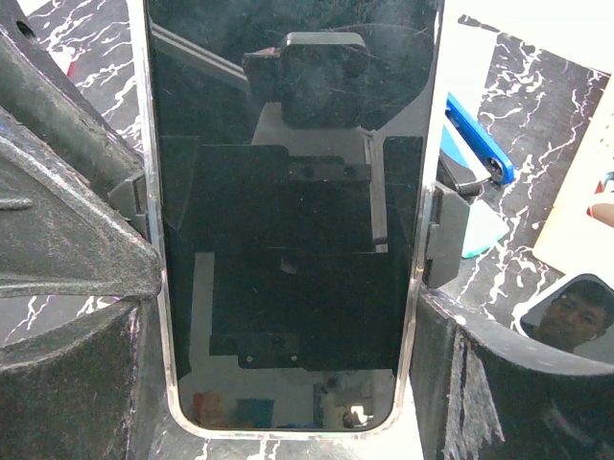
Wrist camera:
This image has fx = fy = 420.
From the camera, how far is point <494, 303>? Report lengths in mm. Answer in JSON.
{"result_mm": 394}
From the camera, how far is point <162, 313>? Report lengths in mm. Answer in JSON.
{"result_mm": 118}
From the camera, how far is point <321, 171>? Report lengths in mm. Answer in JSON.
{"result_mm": 103}
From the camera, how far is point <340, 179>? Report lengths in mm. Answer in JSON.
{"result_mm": 104}
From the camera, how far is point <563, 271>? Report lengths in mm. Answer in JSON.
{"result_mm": 405}
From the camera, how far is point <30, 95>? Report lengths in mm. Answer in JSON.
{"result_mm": 117}
